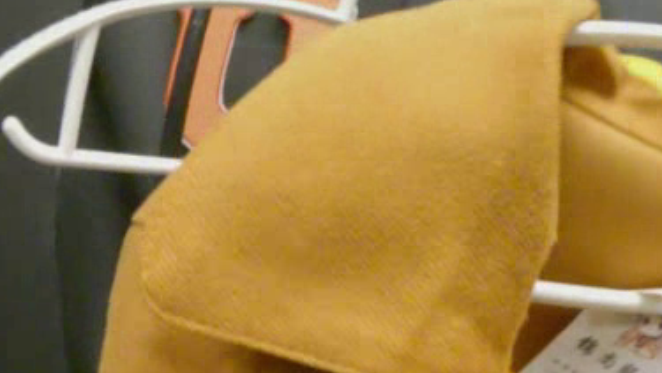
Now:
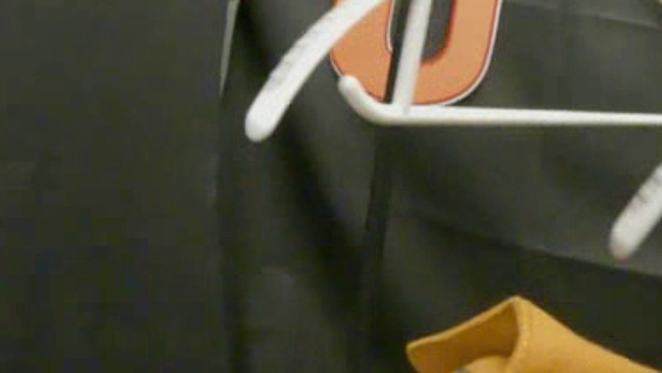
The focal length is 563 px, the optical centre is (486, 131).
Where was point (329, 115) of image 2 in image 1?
hidden
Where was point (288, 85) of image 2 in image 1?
out of view
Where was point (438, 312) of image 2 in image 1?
hidden
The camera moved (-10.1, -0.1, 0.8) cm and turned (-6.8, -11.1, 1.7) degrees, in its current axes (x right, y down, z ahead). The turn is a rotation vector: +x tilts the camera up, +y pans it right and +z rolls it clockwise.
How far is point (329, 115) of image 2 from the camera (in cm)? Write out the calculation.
In image 1: hidden, so can't triangulate
Depth by eye: about 81.8 cm
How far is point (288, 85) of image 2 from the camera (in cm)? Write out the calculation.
In image 1: out of view, so can't triangulate
Depth by eye: about 15.8 cm
